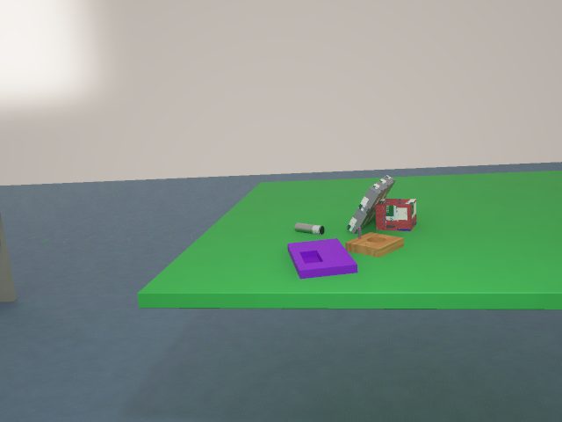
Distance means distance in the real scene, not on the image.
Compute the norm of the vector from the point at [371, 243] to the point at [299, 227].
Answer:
9 in
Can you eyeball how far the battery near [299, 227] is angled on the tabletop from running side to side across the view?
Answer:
39°
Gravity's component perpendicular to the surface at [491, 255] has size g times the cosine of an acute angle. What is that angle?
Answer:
0°
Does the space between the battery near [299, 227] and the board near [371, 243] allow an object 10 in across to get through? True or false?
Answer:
False
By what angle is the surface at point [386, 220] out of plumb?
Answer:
0°
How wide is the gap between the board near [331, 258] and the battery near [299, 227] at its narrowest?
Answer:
3 in
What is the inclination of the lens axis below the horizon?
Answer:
13°
